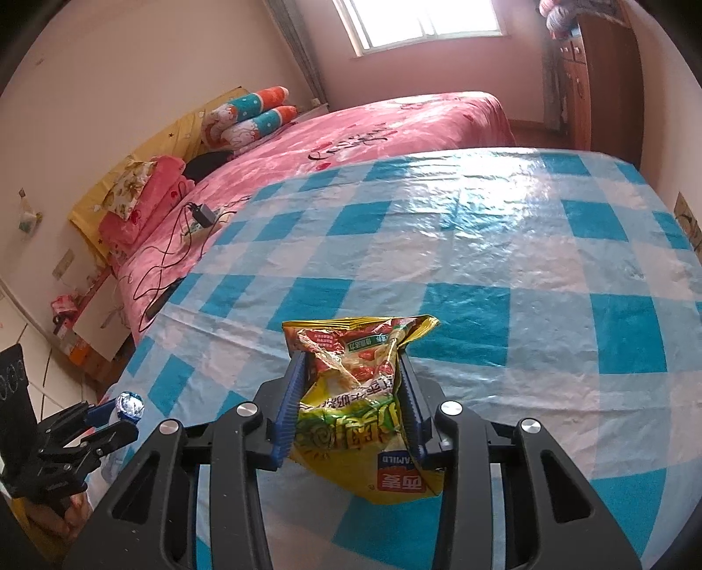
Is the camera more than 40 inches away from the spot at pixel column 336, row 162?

No.

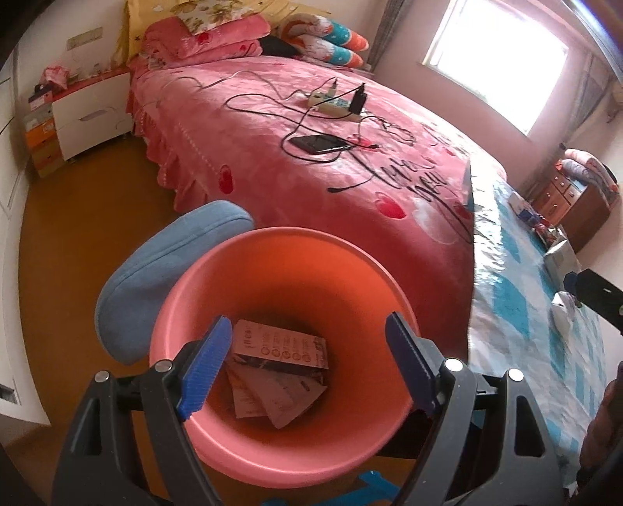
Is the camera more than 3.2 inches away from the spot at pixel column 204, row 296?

Yes.

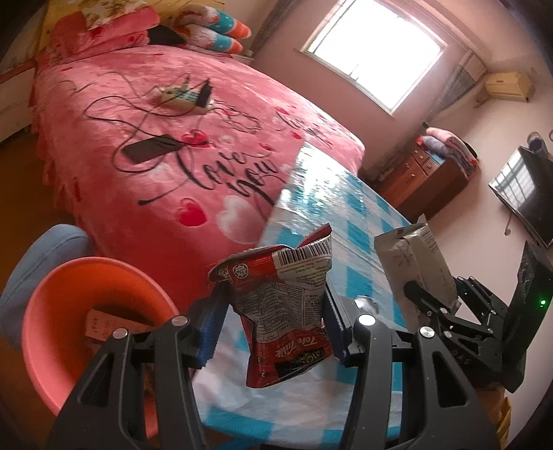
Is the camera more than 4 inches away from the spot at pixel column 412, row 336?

No.

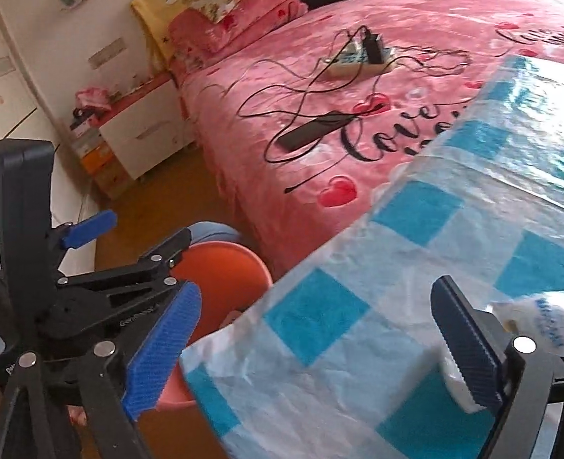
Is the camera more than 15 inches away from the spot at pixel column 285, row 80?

Yes.

